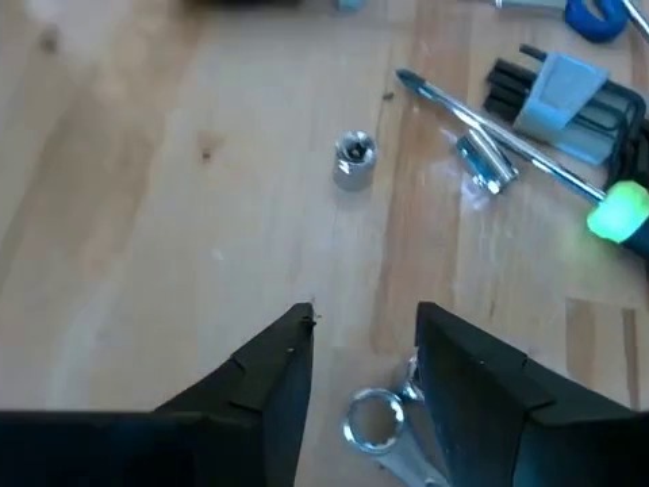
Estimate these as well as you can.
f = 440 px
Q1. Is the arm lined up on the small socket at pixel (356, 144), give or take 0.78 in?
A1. no

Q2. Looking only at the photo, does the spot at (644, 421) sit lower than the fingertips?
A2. yes

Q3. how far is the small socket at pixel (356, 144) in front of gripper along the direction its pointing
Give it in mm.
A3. around 96 mm

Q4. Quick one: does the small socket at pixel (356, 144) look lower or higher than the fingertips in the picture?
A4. higher

